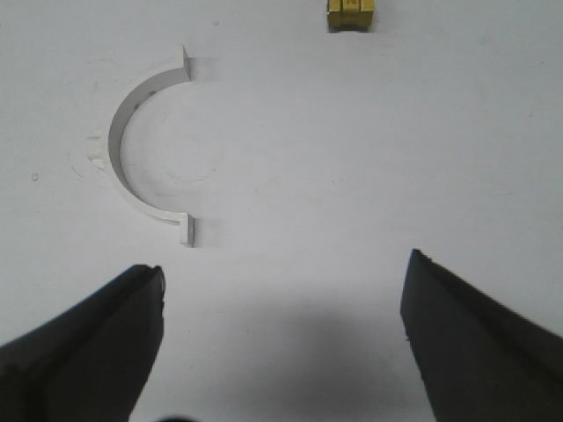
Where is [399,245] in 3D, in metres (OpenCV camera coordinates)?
(0.083, 0.038, 0.304)

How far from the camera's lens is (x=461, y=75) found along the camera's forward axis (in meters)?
0.336

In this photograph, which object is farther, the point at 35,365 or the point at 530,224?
the point at 530,224

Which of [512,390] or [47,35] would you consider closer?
[512,390]

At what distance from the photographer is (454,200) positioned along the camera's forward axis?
1.018 feet

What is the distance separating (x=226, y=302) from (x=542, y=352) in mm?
245

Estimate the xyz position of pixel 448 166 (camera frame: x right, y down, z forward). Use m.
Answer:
(0.121, -0.018, 0.317)

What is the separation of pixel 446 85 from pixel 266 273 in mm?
198

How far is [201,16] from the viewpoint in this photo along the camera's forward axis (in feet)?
1.167

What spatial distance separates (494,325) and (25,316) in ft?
1.021

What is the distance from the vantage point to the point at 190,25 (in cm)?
35.3

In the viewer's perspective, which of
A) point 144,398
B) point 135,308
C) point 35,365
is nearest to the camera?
point 35,365

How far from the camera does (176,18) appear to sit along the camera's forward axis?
35.6cm

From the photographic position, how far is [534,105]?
0.328 meters

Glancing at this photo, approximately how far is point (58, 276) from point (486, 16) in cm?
38.1

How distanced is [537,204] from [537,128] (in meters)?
0.058

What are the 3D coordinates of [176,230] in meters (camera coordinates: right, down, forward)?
(-0.076, 0.028, 0.311)

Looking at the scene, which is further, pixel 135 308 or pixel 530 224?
pixel 530 224

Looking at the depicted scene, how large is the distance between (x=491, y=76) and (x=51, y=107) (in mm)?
340

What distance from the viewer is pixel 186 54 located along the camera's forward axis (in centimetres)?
34.1

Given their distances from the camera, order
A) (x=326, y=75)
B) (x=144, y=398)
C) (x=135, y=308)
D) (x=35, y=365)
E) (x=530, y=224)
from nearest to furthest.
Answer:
(x=35, y=365), (x=135, y=308), (x=144, y=398), (x=530, y=224), (x=326, y=75)

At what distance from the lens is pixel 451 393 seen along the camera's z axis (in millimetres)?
90

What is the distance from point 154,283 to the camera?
0.352ft
